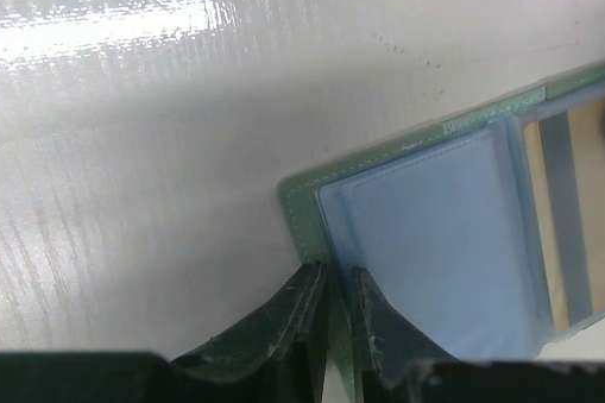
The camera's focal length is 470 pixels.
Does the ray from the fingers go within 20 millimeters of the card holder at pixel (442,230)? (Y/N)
N

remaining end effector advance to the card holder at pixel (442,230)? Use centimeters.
1.9 centimeters

